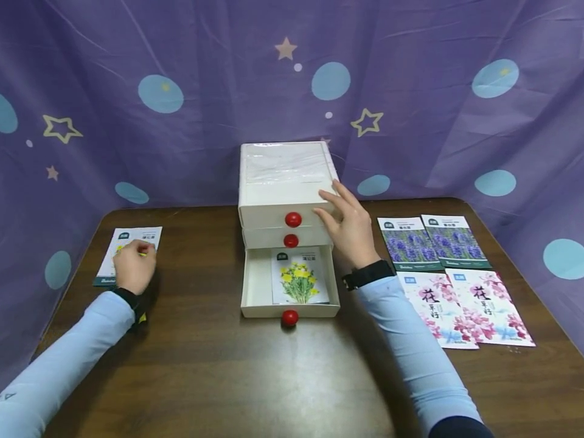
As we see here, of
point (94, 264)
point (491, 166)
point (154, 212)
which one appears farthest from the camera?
point (154, 212)

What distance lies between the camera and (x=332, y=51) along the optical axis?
47.8 cm

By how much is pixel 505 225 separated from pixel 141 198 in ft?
3.232

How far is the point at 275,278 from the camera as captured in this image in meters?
0.619

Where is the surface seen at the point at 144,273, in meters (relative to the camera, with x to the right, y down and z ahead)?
(-0.256, 0.105, 0.485)

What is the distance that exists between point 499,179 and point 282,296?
0.625 meters

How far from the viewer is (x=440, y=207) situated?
80.6cm

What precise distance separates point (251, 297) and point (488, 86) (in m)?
0.654

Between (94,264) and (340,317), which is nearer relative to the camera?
(340,317)

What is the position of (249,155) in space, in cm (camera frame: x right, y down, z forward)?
(-8.6, -14.3, 57.9)

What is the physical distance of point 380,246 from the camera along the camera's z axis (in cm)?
69.1

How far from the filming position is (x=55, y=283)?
1.794ft

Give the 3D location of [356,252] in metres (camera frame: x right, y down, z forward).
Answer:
(0.100, 0.058, 0.448)

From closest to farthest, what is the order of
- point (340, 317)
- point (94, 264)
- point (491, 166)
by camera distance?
1. point (340, 317)
2. point (94, 264)
3. point (491, 166)

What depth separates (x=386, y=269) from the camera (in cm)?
43.7

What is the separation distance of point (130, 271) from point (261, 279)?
0.843ft

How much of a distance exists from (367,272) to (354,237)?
0.206ft

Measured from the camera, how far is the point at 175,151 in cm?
58.6

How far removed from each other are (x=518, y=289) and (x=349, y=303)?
0.373 metres

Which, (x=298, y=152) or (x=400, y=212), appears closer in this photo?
(x=298, y=152)

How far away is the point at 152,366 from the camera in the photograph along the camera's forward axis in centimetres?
49.6

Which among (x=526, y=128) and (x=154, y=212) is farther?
(x=154, y=212)

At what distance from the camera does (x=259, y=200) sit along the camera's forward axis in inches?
19.28
